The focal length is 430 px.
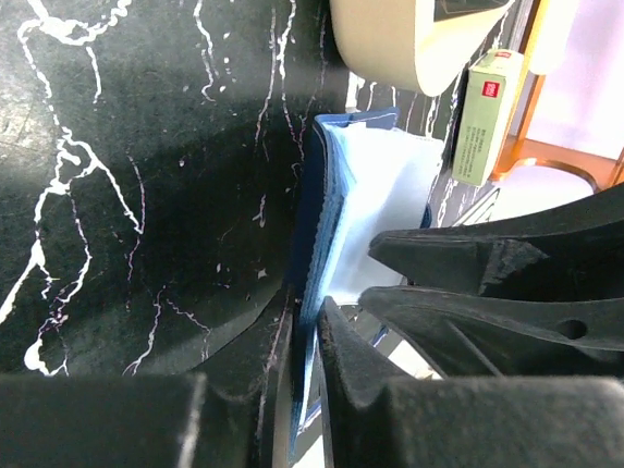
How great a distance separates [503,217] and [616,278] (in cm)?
64.6

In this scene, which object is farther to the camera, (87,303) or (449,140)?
(449,140)

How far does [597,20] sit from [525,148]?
19.3 cm

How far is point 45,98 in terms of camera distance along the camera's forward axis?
102 millimetres

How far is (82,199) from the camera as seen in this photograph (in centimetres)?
11.8

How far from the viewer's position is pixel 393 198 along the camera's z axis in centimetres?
19.4

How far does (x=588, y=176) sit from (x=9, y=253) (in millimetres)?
607

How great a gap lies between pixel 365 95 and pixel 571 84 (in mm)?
531

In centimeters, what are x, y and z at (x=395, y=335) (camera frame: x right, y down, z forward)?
(10.0, 12.1, 50.5)

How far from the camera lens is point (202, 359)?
0.193m

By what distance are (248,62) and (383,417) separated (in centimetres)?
14.1

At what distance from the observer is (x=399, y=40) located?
0.534 feet

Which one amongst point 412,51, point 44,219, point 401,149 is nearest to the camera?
point 44,219

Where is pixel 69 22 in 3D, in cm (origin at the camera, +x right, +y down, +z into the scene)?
(-5.7, -5.0, 10.1)

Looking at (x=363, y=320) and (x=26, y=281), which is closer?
(x=26, y=281)

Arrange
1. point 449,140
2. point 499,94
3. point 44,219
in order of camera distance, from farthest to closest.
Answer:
point 449,140 → point 499,94 → point 44,219

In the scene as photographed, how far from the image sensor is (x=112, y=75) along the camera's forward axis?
11.4 centimetres

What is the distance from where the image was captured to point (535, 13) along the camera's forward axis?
1.418 ft

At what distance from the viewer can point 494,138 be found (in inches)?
15.67

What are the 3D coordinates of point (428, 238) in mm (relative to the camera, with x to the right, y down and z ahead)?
(53, 2, 195)

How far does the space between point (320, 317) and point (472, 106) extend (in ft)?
1.076

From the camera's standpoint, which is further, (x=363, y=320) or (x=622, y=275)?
(x=363, y=320)

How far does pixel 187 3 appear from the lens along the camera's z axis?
12.5 cm
